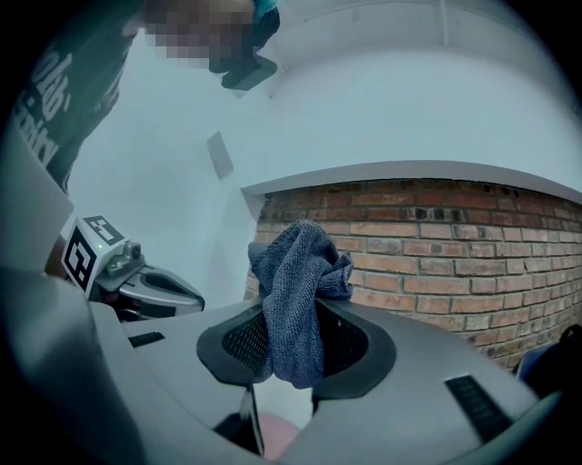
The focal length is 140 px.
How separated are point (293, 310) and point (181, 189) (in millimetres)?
706

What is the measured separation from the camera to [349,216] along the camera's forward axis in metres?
0.50

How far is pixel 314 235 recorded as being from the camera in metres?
0.11

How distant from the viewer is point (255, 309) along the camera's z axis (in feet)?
0.26

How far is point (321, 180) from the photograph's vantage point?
500 mm

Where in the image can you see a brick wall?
(436, 246)

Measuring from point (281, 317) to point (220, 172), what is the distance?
2.562 ft

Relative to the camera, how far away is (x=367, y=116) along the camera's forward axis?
1.231ft

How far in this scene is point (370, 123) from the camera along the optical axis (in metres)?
0.37

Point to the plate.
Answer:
[277,444]

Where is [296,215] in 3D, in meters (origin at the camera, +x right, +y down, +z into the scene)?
(0.010, -0.071, 0.620)

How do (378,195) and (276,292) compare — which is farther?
(378,195)

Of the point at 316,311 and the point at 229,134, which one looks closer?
the point at 316,311

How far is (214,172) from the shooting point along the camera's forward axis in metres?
0.62

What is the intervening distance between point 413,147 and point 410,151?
0.02 m

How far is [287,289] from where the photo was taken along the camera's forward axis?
8.8 centimetres

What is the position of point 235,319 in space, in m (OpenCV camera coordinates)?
(-0.033, 0.049, 0.066)

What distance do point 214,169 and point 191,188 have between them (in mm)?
159

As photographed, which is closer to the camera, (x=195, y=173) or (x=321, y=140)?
(x=321, y=140)
